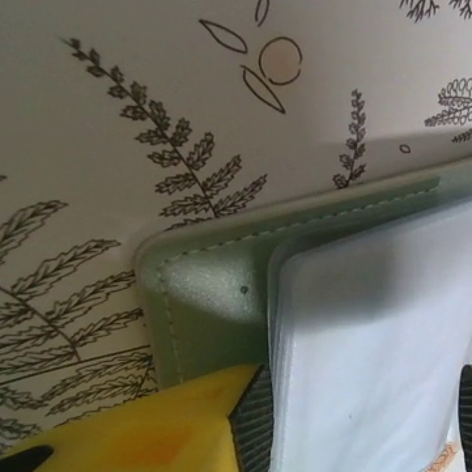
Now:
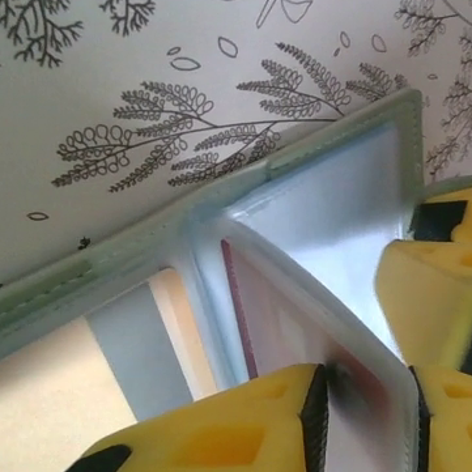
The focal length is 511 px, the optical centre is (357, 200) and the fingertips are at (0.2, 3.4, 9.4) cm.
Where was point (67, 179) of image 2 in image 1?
[433, 121]
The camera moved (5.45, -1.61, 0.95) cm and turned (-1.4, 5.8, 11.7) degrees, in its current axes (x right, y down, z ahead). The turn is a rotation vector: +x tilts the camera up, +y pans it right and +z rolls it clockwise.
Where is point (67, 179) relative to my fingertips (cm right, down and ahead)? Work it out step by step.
Same point in image 1: (433, 121)
Lens distortion: small
With the camera's turn undone = (433, 121) rotated by (1.4, -5.8, -11.7) degrees = (363, 100)
Shift in x = 363 - 67 = 296 px
Pixels from centre = 363 - 357 = 6 px
Depth = (focal length * move right - pixels from centre * move ahead) / shift = (511 * 5.45 - 6 * 0.95) / 296 = (2784.95 - 5.7) / 296 = 2779.25 / 296 = 9.4 cm
Right of the camera = (x - centre x) * depth / focal length = (67 - 357) * 9.4 / 511 = -5.3 cm
Down from the camera = (y - centre y) * depth / focal length = (179 - 200) * 9.4 / 511 = -0.4 cm
Offset = (right, down, depth) - fingertips = (-5.3, -0.4, 9.4) - (0.2, 3.4, 9.4) = (-5.5, -3.8, 0.0) cm
Would closing now pinch that exact spot? no
